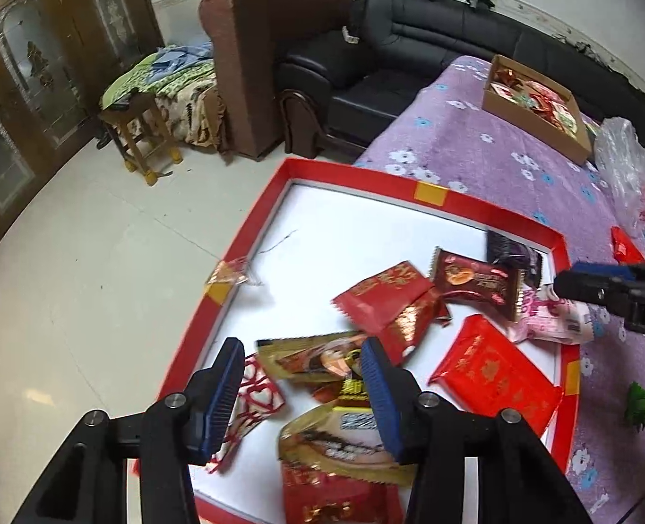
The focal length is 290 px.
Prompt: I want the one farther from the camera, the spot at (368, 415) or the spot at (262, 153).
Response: The spot at (262, 153)

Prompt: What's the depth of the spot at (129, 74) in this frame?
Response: ~151 cm

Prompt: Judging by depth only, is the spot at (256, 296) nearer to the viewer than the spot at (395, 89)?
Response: Yep

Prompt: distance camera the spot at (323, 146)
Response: ~131 cm

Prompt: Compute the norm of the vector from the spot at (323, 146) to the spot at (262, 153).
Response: ~35 cm

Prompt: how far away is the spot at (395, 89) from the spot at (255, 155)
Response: ~75 cm

